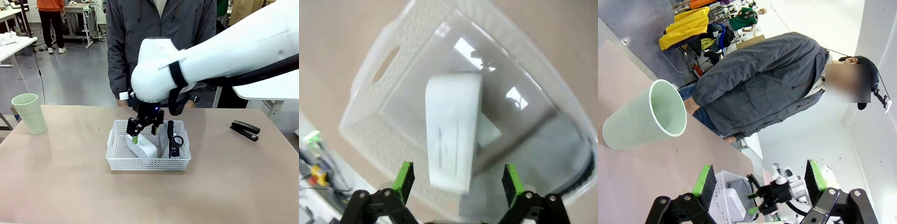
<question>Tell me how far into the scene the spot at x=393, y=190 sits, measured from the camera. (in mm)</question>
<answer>Somewhere near 95 mm.</answer>
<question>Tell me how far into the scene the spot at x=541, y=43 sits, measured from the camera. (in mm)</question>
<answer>Somewhere near 164 mm.</answer>
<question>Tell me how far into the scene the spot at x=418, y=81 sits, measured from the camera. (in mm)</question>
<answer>Somewhere near 228 mm.</answer>
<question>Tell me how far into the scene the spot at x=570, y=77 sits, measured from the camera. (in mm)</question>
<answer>Somewhere near 167 mm.</answer>
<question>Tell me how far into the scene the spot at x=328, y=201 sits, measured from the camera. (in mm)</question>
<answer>Somewhere near 595 mm.</answer>
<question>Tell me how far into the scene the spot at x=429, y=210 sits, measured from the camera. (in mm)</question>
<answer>Somewhere near 345 mm.</answer>
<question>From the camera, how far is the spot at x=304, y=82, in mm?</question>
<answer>Maybe 307 mm.</answer>
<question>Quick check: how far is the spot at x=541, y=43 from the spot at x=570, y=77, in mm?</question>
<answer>About 56 mm.</answer>
